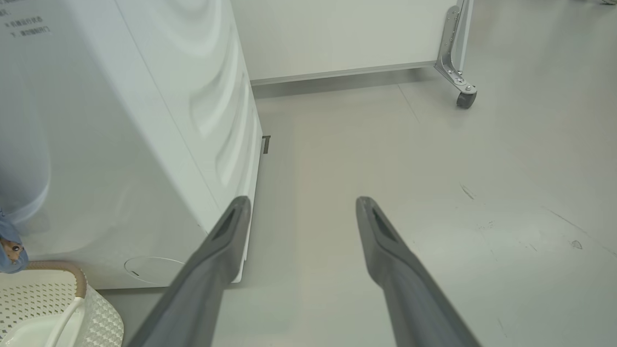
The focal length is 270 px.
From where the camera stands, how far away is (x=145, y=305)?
43.6cm

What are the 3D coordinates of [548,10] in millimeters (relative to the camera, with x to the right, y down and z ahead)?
(1247, -853, 1520)

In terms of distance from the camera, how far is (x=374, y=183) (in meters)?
0.640

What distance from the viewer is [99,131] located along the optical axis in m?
0.217

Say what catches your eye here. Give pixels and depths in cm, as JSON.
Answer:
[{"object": "caster", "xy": [465, 97], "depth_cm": 83.4}]

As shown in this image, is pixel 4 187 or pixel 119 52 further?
pixel 4 187

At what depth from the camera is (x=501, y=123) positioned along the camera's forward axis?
0.780 meters

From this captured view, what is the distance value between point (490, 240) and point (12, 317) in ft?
2.844

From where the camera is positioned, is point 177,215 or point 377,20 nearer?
point 177,215

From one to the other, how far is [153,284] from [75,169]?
10.39 inches

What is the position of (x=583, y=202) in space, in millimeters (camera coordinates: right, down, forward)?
(546, 57, 553)

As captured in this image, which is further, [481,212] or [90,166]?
[481,212]

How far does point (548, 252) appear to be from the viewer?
0.475m

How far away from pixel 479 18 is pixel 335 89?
101.8 cm

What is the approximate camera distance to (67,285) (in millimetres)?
365

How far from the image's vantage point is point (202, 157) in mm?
338

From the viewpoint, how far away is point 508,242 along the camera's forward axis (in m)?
0.497

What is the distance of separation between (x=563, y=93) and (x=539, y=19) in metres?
0.818
